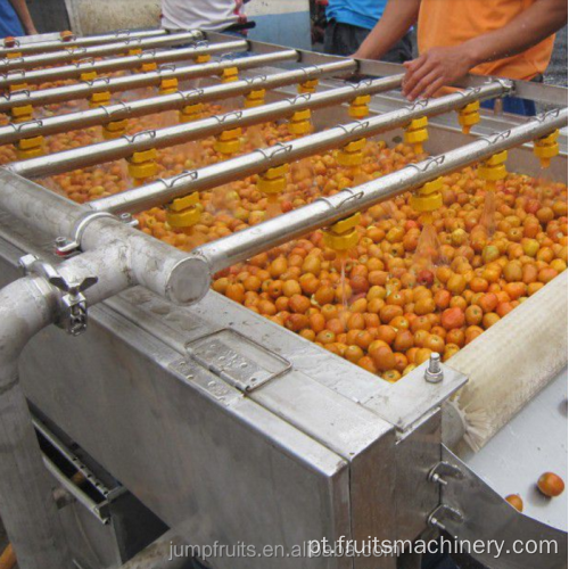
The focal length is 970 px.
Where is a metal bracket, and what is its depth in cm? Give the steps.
Location: (81, 228)
Edge pixels: (56, 247), (129, 213)
Apparent span = sqrt((129 - 56)^2 + (247 - 213)^2) = 81 px
Real span ≈ 9.3 cm
Distance = focal length * real span / apparent span = 970 * 9.3 / 81 = 111.4 cm
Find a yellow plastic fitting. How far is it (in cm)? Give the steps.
Location: (546, 148)
Edge pixels: (542, 167), (553, 131)
Apparent span = sqrt((553 - 542)^2 + (167 - 131)^2) = 38 px
Real span ≈ 6.7 cm
Distance = focal length * real span / apparent span = 970 * 6.7 / 38 = 171.0 cm
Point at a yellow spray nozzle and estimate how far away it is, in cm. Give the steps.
Location: (417, 133)
Edge pixels: (414, 151), (422, 116)
Apparent span = sqrt((422 - 414)^2 + (151 - 116)^2) = 36 px
Real span ≈ 6.6 cm
Distance = focal length * real span / apparent span = 970 * 6.6 / 36 = 177.8 cm
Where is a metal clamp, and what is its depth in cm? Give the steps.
Location: (67, 296)
Edge pixels: (30, 254), (85, 329)
Apparent span = sqrt((85 - 30)^2 + (329 - 254)^2) = 93 px
Real span ≈ 10.1 cm
Distance = focal length * real span / apparent span = 970 * 10.1 / 93 = 105.3 cm
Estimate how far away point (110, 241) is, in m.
1.09
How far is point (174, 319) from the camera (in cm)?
114.9
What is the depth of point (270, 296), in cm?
170.2
